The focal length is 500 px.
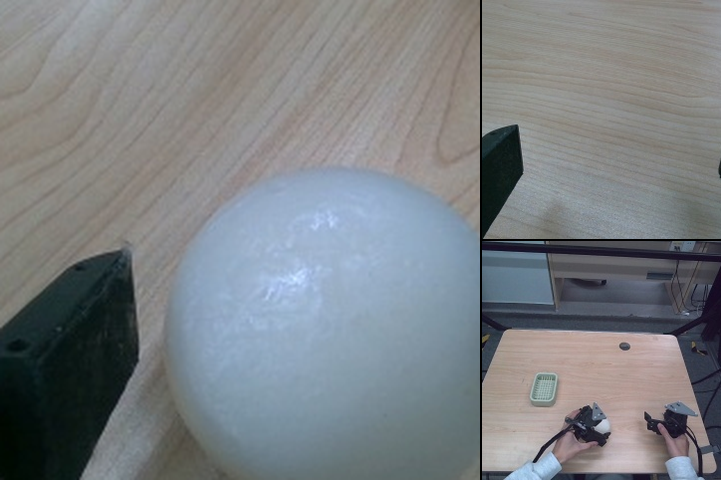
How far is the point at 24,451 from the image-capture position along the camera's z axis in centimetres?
6.6

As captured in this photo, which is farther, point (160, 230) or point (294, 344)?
point (160, 230)

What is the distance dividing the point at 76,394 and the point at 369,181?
0.187 feet

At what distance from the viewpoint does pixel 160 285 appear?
127 mm

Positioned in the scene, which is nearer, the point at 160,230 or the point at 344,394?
the point at 344,394

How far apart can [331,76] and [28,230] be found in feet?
0.321

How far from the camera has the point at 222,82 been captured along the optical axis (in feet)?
0.498

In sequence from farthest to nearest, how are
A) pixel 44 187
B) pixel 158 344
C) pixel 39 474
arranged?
pixel 44 187
pixel 158 344
pixel 39 474

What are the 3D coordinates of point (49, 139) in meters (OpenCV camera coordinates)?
(-0.056, -0.029, 0.148)

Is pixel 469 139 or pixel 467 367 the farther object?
pixel 469 139

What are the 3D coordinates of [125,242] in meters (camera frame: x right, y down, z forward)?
(-0.030, 0.001, 0.133)

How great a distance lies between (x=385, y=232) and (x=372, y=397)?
27mm

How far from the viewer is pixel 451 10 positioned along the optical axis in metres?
0.156

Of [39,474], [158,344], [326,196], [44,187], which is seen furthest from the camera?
[44,187]

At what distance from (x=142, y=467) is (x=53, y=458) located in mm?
49

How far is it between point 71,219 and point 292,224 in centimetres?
7.2

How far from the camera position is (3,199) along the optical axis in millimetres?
142

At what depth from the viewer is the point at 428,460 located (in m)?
0.068

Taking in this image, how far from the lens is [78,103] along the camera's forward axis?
15.3 centimetres

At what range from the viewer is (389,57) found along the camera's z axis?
0.494 ft

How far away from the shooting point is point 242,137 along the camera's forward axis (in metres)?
0.143

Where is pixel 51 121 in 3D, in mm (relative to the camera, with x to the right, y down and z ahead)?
(-56, -35, 151)

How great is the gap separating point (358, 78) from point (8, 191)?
0.351 feet
